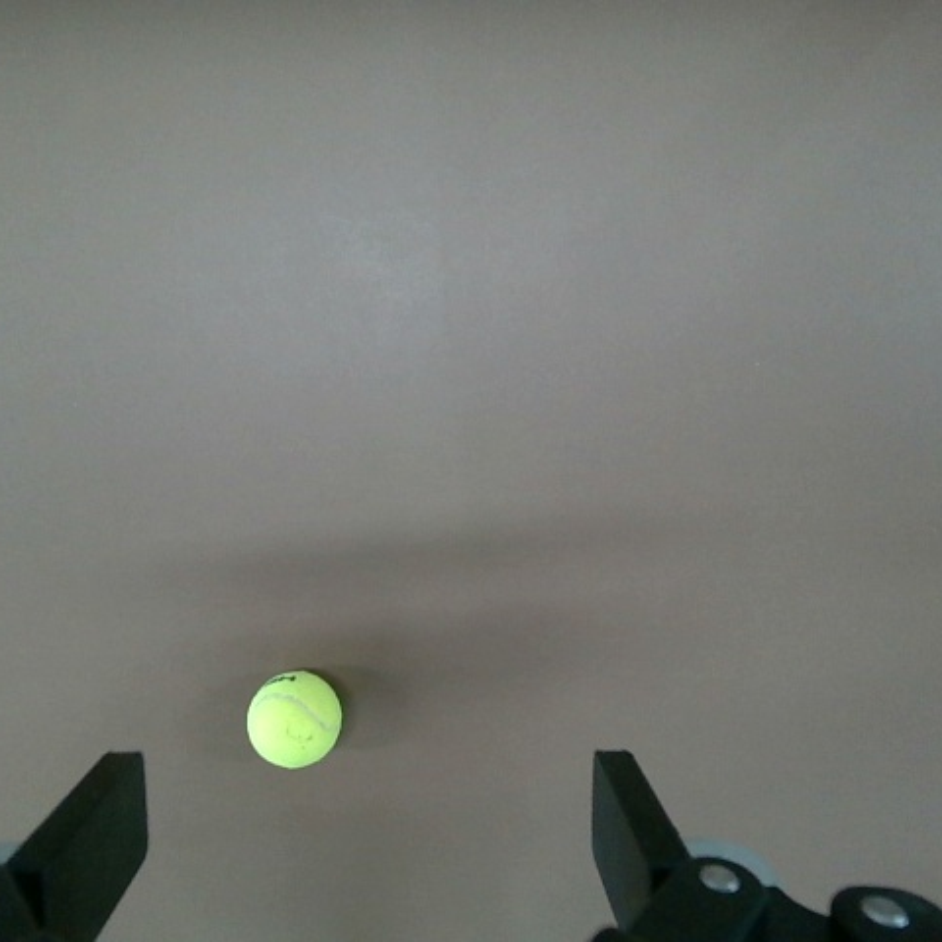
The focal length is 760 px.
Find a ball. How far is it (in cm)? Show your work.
Pixel: (291, 719)
Endpoints: (294, 672), (294, 770)
Size in the image = 770 - 672 = 98 px
Actual size ≈ 7.2 cm
Distance from the camera = focal length · actual size / size in the image = 760 · 7.2 / 98 = 55.8 cm
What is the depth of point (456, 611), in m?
0.598
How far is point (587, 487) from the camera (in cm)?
58.3
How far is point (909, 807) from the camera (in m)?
0.619
